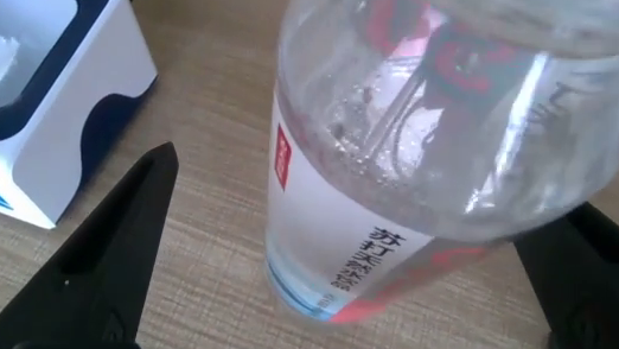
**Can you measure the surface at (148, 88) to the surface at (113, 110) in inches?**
1.2 inches

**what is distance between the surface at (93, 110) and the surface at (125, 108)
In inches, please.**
1.0 inches

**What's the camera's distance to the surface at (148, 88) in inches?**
9.5 inches

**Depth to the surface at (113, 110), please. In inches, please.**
8.6 inches

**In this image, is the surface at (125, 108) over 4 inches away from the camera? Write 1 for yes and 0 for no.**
1

